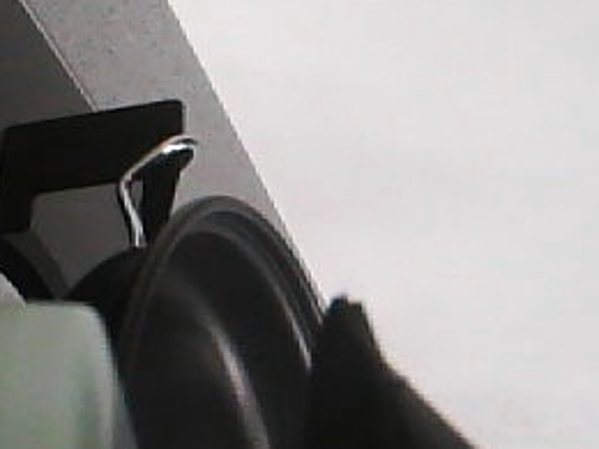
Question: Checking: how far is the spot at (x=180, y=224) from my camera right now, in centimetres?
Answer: approx. 21.4 cm

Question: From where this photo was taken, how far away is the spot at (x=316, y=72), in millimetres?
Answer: approx. 506 mm

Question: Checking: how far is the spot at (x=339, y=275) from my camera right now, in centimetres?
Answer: approx. 65.5 cm

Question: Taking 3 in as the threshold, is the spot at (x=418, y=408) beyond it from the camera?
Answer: yes

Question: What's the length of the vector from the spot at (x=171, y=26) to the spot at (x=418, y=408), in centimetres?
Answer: approx. 38.9 cm

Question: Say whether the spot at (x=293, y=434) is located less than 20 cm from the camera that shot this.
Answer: no

